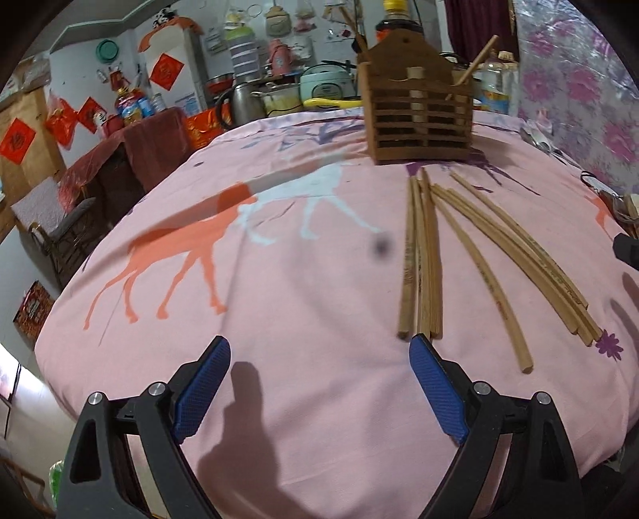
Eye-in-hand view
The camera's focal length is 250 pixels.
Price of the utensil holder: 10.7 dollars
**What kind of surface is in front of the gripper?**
It is a table covered with a pink cloth printed with animal shapes.

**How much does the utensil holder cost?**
The utensil holder costs 10.7 dollars.

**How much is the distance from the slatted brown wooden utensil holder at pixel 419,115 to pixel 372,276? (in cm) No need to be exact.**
The distance of the slatted brown wooden utensil holder at pixel 419,115 from pixel 372,276 is about 23cm.

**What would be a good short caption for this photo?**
Gripper facing chopsticks and a wooden holder

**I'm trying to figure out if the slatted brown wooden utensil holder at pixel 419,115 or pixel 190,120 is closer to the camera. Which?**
The nearer to the camera, of the slatted brown wooden utensil holder at pixel 419,115 and pixel 190,120, is the slatted brown wooden utensil holder at pixel 419,115.

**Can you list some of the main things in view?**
There are wooden sticks, a slatted wooden holder, a kettle, pots, bottles, a chair and red diamond-shaped decorations.

